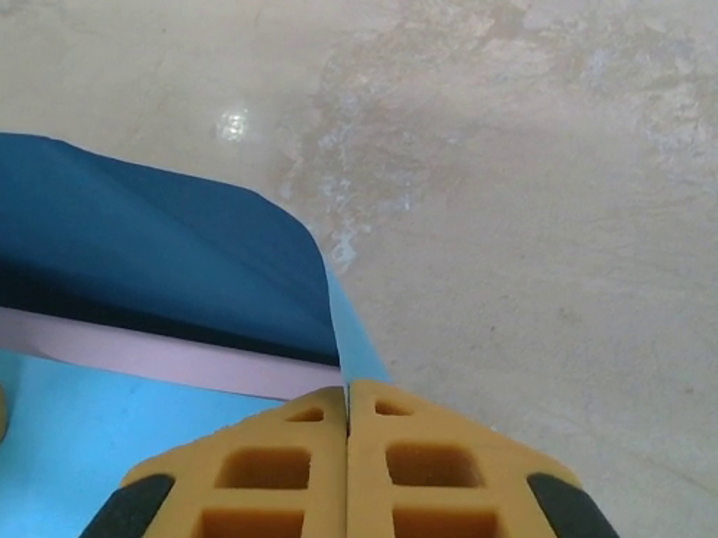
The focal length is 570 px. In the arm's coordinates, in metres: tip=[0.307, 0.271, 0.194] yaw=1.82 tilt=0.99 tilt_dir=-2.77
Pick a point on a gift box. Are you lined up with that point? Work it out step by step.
Gift box: at (110, 347)
Where the gripper would land if it went straight down: (429, 481)
Gap right in the image ~ -0.071 m
Gap up in the image ~ 0.022 m
Image right, in the arm's axes = (cos(yaw), sin(yaw)) = (cos(1.82), sin(1.82)) = (-0.247, 0.969)
Image up, in the arm's axes = (-sin(yaw), cos(yaw)) = (-0.969, -0.247)
Move = gap right * image right + gap up * image up = -0.071 * (-0.247, 0.969) + 0.022 * (-0.969, -0.247) = (-0.004, -0.074) m
New position = tip + move = (0.307, 0.271) + (-0.004, -0.074) = (0.303, 0.197) m
Length of the move = sqrt((-0.004)**2 + (-0.074)**2) = 0.074 m
Lined up (within 0.02 m)? 0.074 >= 0.02, so no
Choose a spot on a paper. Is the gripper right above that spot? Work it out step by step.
Paper: at (65, 225)
Where the gripper would land if it went straight down: (429, 481)
Gap right in the image ~ -0.075 m
Gap up in the image ~ 0.047 m
Image right, in the arm's axes = (cos(yaw), sin(yaw)) = (cos(1.82), sin(1.82)) = (-0.247, 0.969)
Image up, in the arm's axes = (-sin(yaw), cos(yaw)) = (-0.969, -0.247)
Move = gap right * image right + gap up * image up = -0.075 * (-0.247, 0.969) + 0.047 * (-0.969, -0.247) = (-0.027, -0.084) m
New position = tip + move = (0.307, 0.271) + (-0.027, -0.084) = (0.280, 0.187) m
Length of the move = sqrt((-0.027)**2 + (-0.084)**2) = 0.088 m
Lined up (within 0.02 m)? 0.088 >= 0.02, so no
